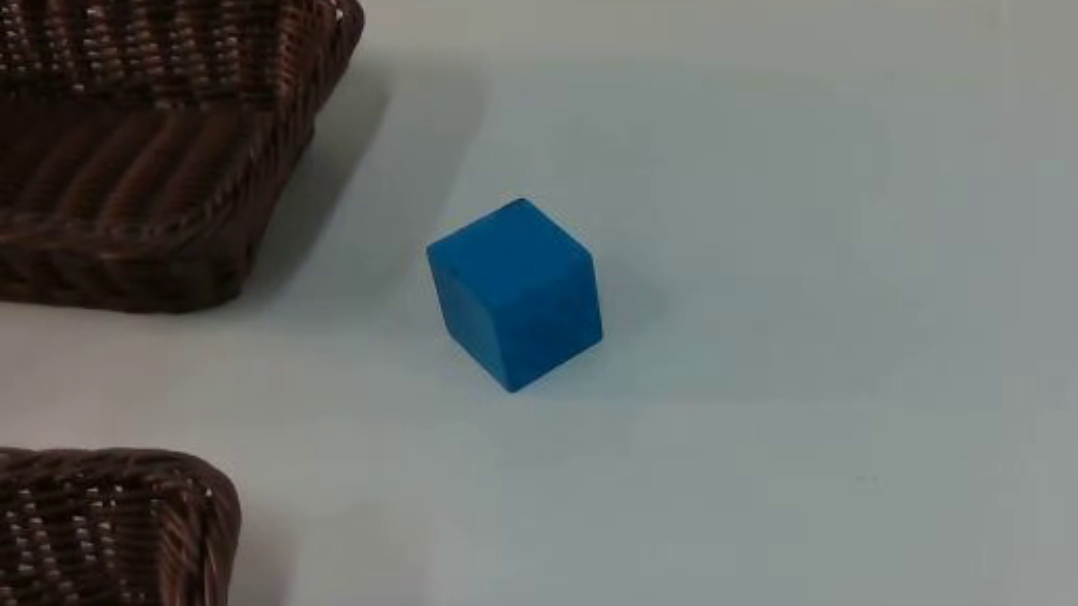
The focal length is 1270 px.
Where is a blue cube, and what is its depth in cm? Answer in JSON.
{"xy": [514, 293], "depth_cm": 49.5}
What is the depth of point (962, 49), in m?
0.665
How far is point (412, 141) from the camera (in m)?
0.642
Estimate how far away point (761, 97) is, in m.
0.649
